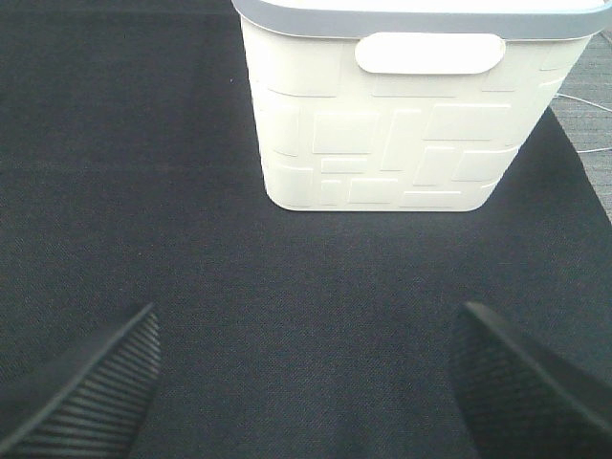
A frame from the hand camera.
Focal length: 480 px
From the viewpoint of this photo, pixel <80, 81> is 21.5 in away.
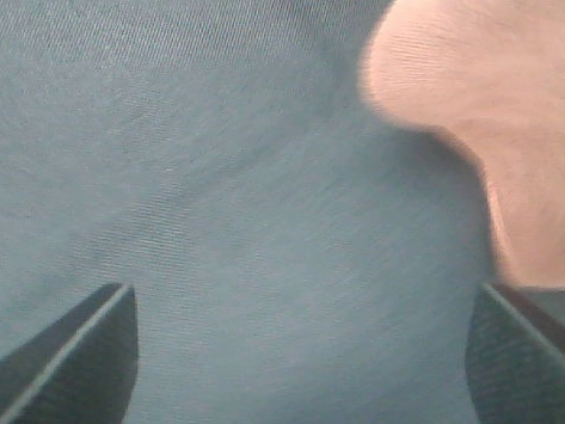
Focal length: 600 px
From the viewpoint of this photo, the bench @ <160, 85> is 13.3 in away.
